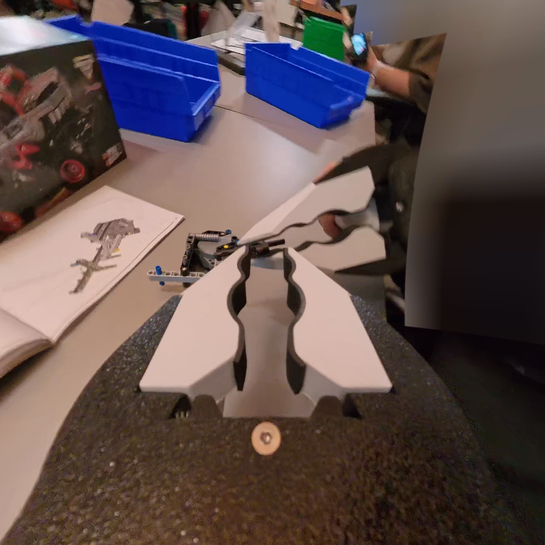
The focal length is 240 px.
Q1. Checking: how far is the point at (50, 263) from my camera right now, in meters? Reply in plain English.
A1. From the viewpoint of this photo, the point at (50, 263) is 0.25m away.

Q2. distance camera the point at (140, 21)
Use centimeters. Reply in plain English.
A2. The camera is separated from the point at (140, 21) by 246cm.

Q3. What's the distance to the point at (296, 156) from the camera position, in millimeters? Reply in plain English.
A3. Relative to the camera, the point at (296, 156) sits at a depth of 496mm.

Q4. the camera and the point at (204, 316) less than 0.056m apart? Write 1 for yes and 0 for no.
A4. 0

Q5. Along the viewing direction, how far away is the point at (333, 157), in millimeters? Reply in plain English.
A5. From the lens, the point at (333, 157) is about 524mm away.

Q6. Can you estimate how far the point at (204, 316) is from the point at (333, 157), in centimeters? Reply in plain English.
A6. Taking depth into account, the point at (333, 157) and the point at (204, 316) are 54cm apart.

